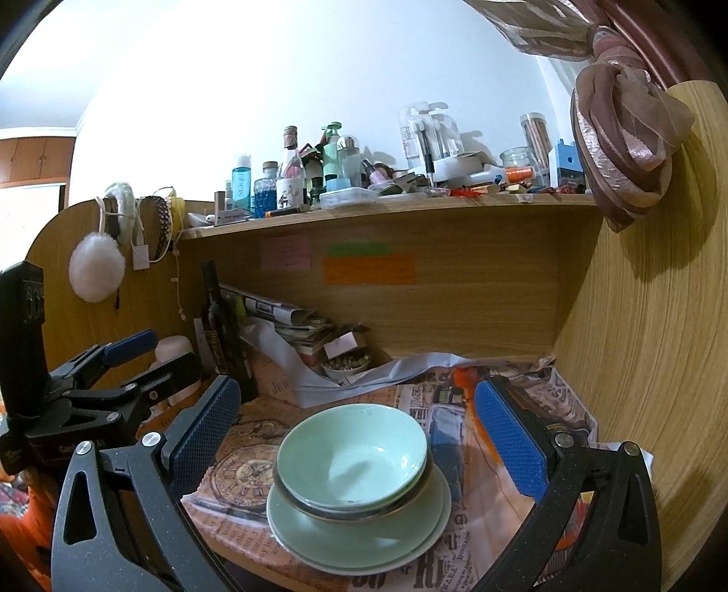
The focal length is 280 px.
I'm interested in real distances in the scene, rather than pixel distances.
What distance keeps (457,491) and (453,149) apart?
556 mm

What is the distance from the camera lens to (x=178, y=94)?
69.7 centimetres

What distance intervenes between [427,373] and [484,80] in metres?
0.692

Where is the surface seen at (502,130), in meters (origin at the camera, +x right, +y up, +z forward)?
(0.319, 0.368, 0.461)

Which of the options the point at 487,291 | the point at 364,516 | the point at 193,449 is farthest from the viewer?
the point at 487,291

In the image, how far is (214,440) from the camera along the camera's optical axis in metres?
0.082

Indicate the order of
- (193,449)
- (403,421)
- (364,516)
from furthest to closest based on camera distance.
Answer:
1. (403,421)
2. (364,516)
3. (193,449)

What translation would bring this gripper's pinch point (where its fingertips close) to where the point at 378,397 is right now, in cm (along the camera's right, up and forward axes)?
(4.5, -14.5, 38.4)

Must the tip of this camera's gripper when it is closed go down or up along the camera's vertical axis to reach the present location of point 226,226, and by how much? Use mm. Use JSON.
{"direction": "up", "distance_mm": 171}

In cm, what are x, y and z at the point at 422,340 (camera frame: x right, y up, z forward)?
(15.1, -8.4, 60.6)

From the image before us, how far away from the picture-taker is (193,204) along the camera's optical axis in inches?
21.51

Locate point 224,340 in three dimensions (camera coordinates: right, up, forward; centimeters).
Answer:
(-24.8, -7.3, 49.1)

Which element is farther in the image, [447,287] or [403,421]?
[447,287]

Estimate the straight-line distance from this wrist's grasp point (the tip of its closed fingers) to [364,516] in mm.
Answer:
139

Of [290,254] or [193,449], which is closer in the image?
[193,449]

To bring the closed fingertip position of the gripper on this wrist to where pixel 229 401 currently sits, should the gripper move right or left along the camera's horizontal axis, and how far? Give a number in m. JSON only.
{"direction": "left", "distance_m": 0.050}

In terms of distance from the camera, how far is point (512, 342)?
539 mm

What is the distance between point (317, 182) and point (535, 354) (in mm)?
575

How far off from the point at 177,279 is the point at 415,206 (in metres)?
0.498

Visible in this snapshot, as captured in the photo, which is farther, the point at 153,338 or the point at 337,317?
the point at 337,317

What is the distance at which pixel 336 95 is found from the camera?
552 millimetres

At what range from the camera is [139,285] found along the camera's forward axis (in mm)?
432

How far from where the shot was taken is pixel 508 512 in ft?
0.672

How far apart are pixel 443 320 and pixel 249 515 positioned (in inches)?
19.98

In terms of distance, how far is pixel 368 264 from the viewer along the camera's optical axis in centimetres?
61.0

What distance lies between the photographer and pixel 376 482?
0.790ft

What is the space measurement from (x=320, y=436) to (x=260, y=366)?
29.2cm
